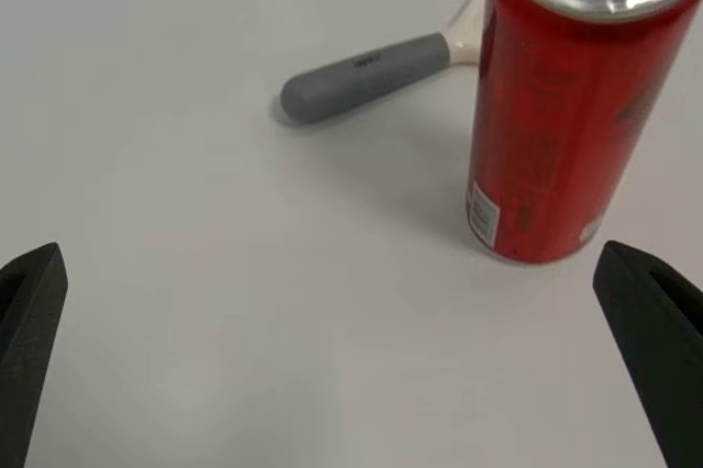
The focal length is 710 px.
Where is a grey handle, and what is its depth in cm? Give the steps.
Pixel: (342, 86)
Edge pixels: (283, 107), (447, 48)
Apparent size = sqrt((447 - 283)^2 + (107 - 48)^2) = 174 px
Real size: about 8.6 cm
Depth = focal length * real size / apparent size = 710 * 8.6 / 174 = 35.1 cm
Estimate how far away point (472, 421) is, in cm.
27.7
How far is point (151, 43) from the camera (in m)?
0.40
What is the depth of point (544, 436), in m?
0.27
